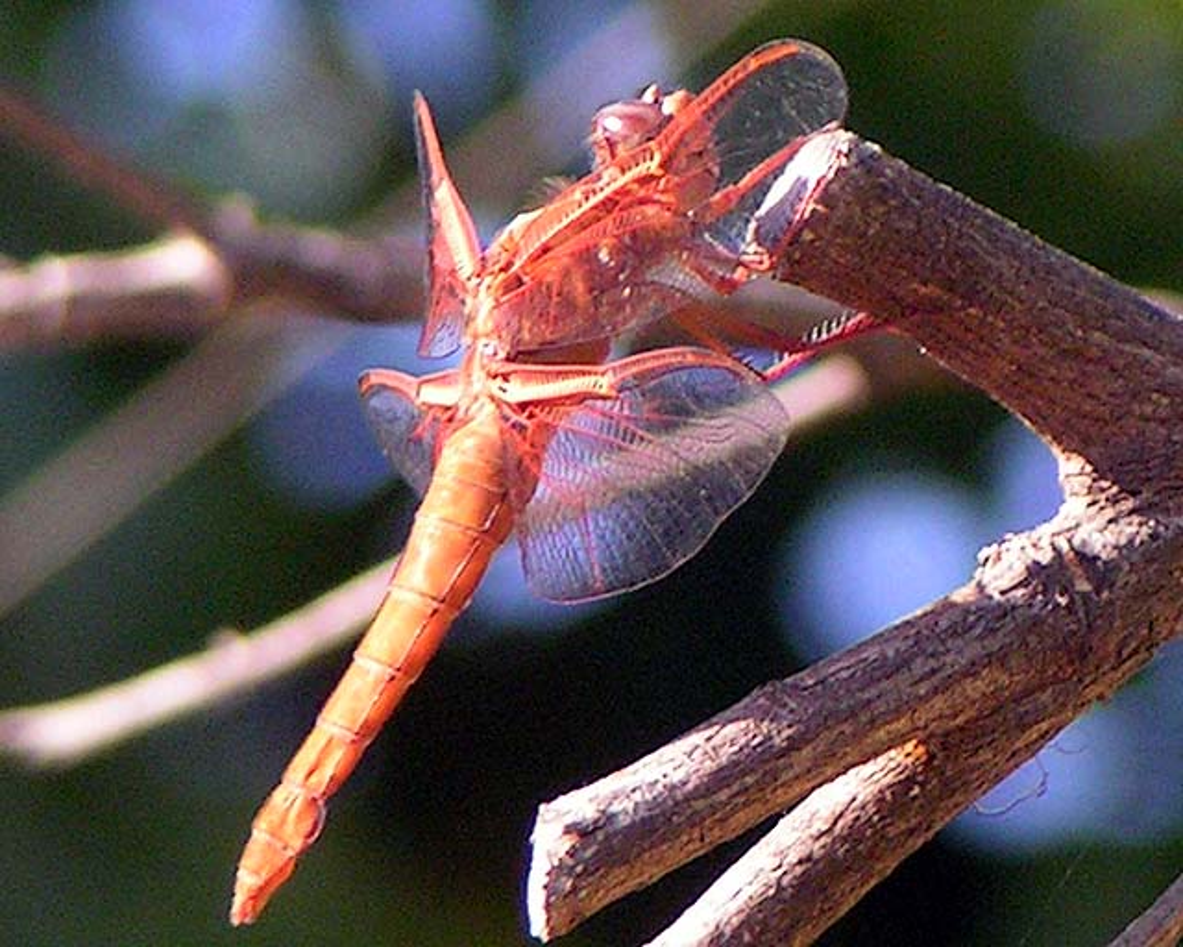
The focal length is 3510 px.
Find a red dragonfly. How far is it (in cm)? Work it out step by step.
Position in the image: (564, 396)
Endpoints: (239, 922), (786, 41)
Span in pixels = √((786 - 239)² + (922 - 41)²) = 1037 px
Actual span ≈ 6.3 cm
Depth = focal length · actual span / span in pixels = 3510 · 6.3 / 1037 = 21.3 cm
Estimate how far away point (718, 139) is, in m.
0.212
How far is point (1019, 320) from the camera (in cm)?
18.4
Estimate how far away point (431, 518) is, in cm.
21.2
